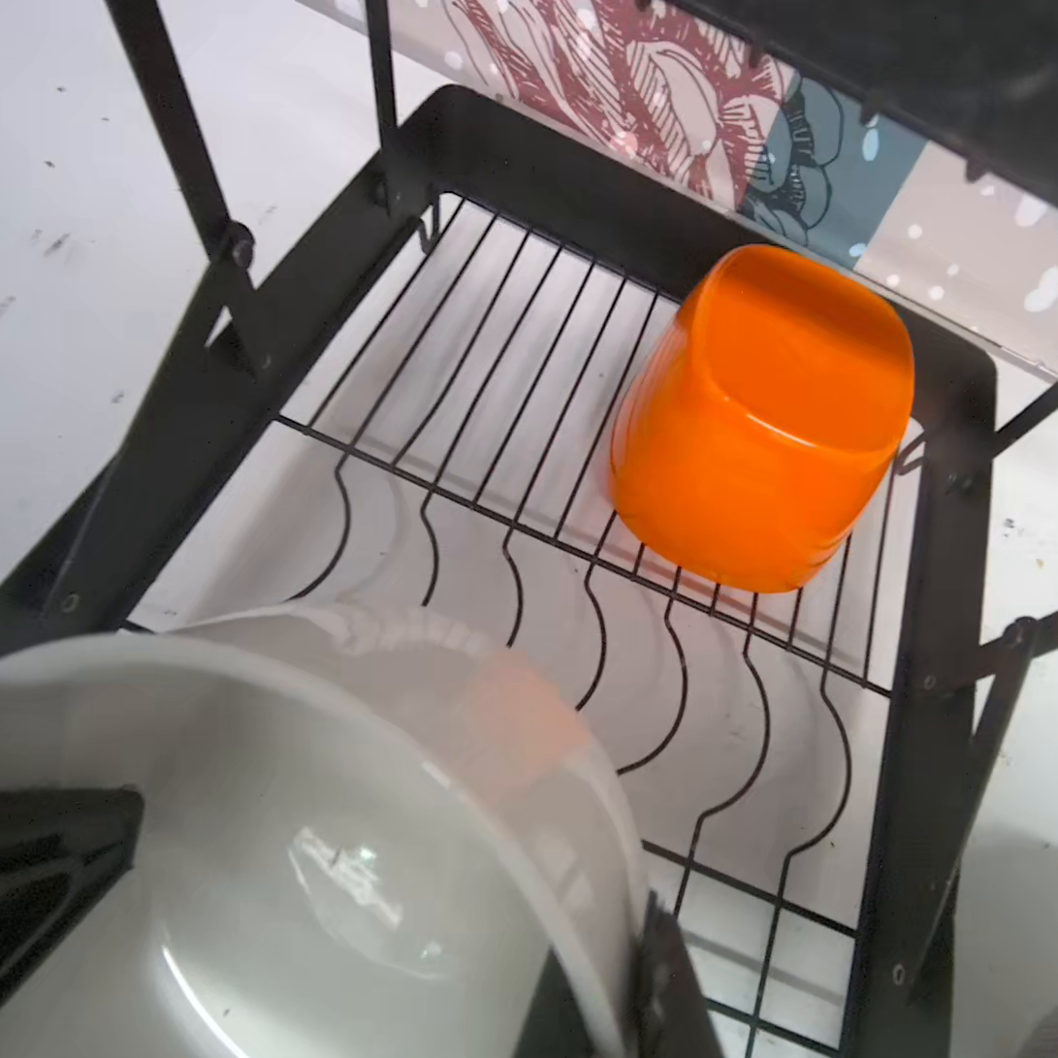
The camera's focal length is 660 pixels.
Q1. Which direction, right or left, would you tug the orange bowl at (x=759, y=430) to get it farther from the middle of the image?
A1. right

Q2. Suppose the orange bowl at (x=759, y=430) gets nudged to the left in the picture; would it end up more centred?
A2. yes

